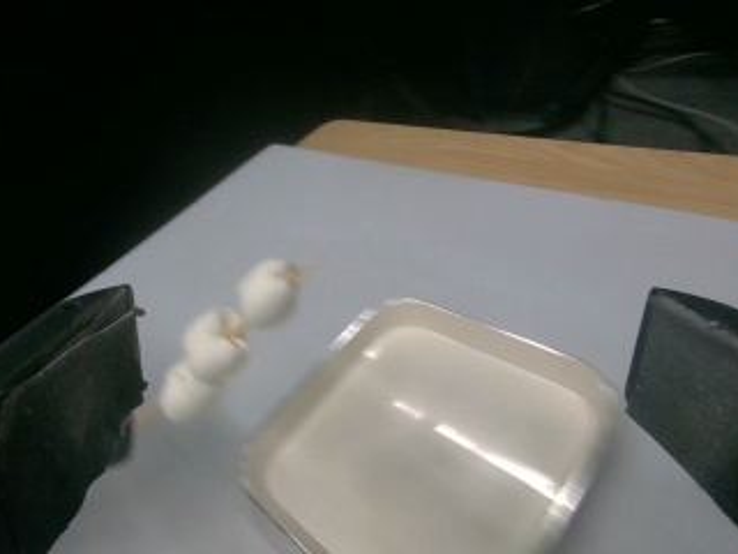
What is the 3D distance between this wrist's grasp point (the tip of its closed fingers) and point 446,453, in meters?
0.17

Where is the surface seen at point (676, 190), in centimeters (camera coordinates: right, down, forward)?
(21.9, -6.2, 37.4)

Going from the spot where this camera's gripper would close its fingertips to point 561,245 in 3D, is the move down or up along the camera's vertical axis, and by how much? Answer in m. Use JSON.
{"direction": "up", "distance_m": 0.027}

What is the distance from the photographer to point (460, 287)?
1.114 feet

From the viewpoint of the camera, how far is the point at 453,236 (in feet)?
1.25

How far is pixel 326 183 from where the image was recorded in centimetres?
49.8

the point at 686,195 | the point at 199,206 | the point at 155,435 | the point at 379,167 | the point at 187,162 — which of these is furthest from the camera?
the point at 187,162

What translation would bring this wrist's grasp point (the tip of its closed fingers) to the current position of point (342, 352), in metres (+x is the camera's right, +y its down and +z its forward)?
(-0.017, 0.040, 0.196)

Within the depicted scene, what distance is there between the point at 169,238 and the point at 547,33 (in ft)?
4.31

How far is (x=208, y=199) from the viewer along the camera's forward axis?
21.92 inches

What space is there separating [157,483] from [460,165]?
368mm

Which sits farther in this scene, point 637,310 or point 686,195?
point 686,195

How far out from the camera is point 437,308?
30.6 cm

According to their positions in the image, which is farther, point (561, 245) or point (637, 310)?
point (561, 245)

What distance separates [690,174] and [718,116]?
1.32m

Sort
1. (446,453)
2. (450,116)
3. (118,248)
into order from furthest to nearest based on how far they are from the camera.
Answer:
1. (450,116)
2. (118,248)
3. (446,453)

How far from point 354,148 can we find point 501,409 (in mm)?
388

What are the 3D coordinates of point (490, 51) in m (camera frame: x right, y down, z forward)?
(0.332, -0.623, 1.410)

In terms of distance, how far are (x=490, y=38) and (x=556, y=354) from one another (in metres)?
1.34

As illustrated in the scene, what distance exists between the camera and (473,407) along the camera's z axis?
27.0 cm

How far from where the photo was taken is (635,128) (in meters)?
1.51

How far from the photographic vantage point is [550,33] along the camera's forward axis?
56.32 inches

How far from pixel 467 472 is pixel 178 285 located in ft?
1.02

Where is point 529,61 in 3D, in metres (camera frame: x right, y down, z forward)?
(0.449, -0.609, 1.445)

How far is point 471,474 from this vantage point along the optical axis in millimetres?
243

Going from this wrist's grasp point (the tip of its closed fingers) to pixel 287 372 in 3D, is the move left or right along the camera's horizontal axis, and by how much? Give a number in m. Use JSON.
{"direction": "left", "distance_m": 0.055}

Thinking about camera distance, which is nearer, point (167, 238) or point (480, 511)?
point (480, 511)
